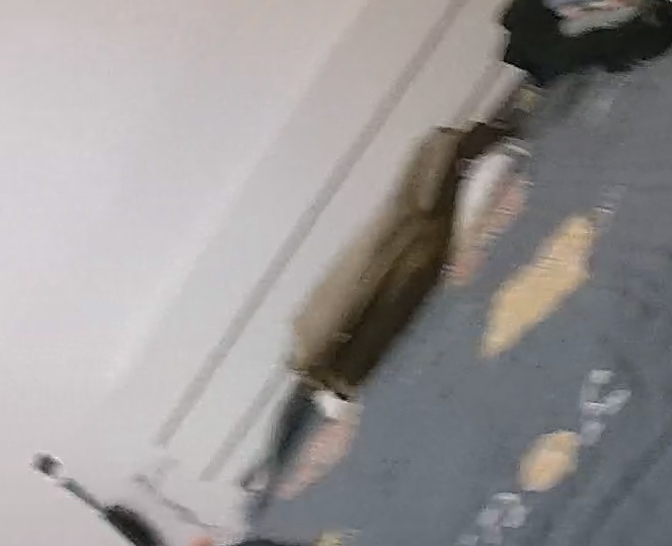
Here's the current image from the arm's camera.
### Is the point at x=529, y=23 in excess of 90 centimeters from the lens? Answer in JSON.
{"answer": true}

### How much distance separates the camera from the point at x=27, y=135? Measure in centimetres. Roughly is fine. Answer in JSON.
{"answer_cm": 195}

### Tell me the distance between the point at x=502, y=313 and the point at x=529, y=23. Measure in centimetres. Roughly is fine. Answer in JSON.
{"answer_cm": 89}

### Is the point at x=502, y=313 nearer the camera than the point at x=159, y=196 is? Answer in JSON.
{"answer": true}

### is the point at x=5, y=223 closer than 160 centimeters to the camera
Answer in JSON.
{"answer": false}

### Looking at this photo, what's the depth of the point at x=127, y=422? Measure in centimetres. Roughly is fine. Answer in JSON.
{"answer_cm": 201}

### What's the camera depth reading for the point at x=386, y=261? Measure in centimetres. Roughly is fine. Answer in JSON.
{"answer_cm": 154}

